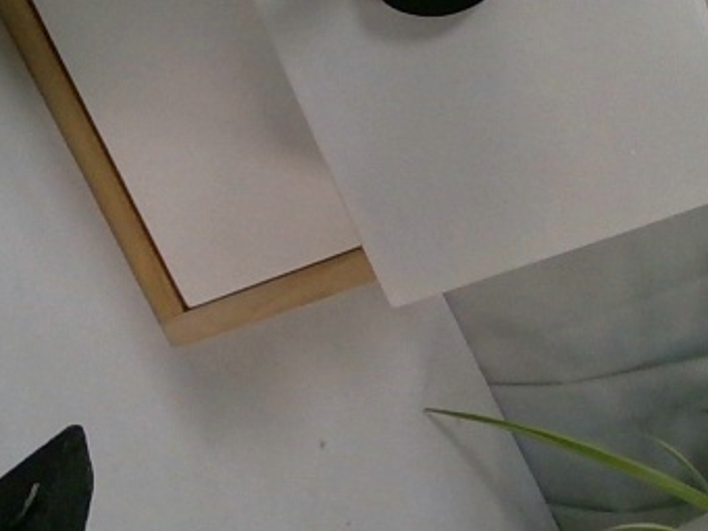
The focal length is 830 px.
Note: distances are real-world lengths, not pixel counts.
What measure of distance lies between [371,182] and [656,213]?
5.6cm

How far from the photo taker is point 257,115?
0.263 metres

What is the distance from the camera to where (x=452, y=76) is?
0.160 meters

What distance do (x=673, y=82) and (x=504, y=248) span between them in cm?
4.5

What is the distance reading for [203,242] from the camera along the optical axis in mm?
284

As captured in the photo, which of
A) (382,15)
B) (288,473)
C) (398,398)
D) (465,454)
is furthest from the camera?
(465,454)

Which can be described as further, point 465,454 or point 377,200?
point 465,454

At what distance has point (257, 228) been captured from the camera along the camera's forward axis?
10.86 inches

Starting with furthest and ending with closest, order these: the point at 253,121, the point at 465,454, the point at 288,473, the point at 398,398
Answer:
the point at 465,454 > the point at 398,398 > the point at 288,473 > the point at 253,121

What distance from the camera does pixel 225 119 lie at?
26.6cm

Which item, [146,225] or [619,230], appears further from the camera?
[146,225]

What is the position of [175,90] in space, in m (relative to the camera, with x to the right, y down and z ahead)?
(-0.058, -0.057, 0.268)

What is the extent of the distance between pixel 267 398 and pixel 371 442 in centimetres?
9.5

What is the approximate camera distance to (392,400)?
0.468 metres

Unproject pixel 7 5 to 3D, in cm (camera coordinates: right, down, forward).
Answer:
(-11.6, -8.7, 27.5)

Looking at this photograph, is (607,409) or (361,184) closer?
(361,184)

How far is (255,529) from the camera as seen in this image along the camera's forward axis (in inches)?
12.28

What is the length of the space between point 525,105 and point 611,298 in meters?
0.441

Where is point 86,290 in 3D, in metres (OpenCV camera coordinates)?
(-0.087, 0.008, 0.271)

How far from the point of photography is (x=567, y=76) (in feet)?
0.506

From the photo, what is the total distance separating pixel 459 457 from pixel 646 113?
16.06 inches

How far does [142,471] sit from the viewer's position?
26.7cm

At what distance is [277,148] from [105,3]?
0.073 m
